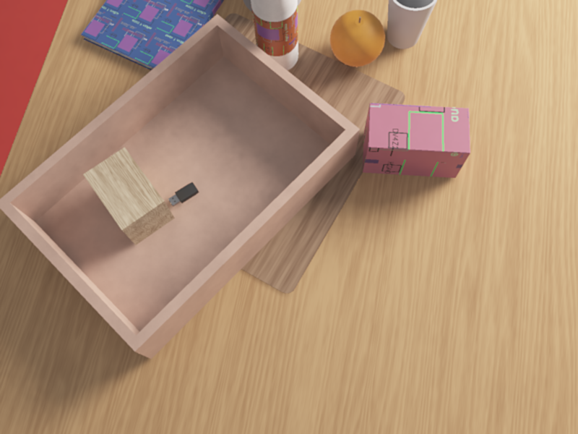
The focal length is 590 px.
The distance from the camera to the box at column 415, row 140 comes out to 0.741 m.
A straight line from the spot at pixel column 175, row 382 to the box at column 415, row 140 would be 0.420 m long.
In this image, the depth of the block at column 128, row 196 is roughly 0.738 m.
